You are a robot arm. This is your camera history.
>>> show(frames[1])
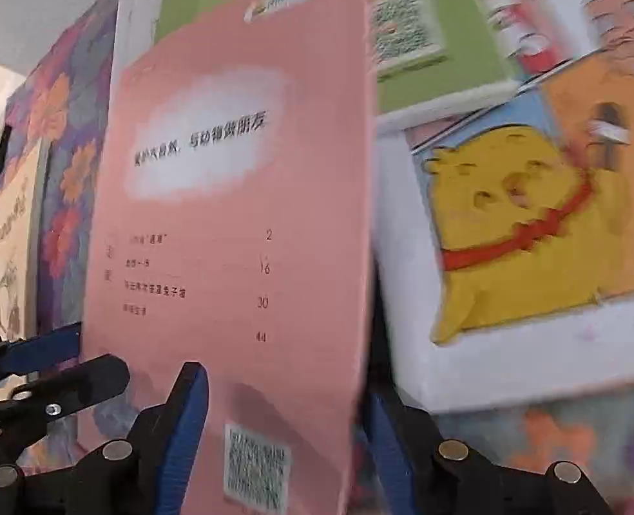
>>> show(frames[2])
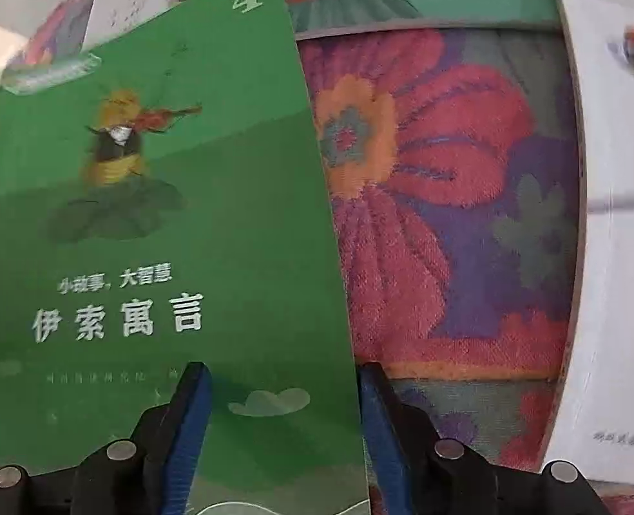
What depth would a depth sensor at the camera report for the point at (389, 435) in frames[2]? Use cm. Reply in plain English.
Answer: Estimated at 8.5 centimeters.
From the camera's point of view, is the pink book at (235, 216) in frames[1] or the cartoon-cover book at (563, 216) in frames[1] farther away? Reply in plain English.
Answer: That's the pink book.
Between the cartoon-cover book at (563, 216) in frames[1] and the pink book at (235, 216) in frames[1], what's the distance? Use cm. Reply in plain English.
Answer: It comes to 11.3 centimeters.
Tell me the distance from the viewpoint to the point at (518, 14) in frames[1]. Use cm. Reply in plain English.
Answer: The camera is 11.4 centimeters from the point at (518, 14) in frames[1].
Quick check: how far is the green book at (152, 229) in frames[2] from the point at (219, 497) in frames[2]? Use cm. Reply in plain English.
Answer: Straight line: 10.7 centimeters.
